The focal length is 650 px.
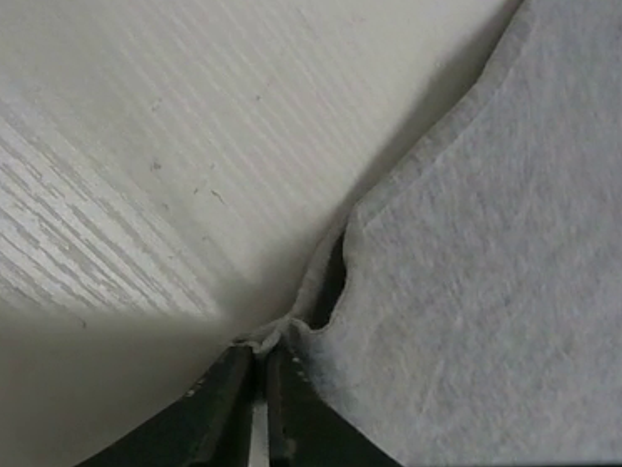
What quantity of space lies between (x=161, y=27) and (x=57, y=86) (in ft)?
0.08

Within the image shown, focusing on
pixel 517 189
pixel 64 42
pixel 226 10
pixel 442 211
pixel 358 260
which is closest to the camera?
pixel 64 42

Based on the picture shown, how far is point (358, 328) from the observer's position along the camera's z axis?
170mm

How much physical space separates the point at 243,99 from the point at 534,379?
0.17m

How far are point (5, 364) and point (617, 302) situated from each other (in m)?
0.26

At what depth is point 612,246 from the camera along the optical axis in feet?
0.91

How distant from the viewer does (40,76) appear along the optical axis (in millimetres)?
112

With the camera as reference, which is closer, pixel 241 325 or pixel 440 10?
pixel 241 325

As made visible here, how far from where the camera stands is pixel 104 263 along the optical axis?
0.12 m

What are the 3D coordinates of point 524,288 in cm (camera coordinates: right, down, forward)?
(7.4, 2.0, 23.1)

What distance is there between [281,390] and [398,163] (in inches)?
3.51

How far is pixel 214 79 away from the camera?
0.14 m

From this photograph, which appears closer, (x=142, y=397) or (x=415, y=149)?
(x=142, y=397)

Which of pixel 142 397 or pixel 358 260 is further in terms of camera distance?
pixel 358 260

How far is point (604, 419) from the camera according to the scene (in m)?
0.30

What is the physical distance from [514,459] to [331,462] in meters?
0.19

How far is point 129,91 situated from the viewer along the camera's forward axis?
12.4 cm

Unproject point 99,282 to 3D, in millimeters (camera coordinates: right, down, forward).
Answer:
(-41, 9, 123)

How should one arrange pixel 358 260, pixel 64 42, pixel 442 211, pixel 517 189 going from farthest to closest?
pixel 517 189 > pixel 442 211 > pixel 358 260 > pixel 64 42

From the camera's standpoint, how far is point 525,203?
0.733 feet

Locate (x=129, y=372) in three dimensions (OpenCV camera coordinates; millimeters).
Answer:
(-37, 28, 130)

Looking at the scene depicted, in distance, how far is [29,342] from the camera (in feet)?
0.38

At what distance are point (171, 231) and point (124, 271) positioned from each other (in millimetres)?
13
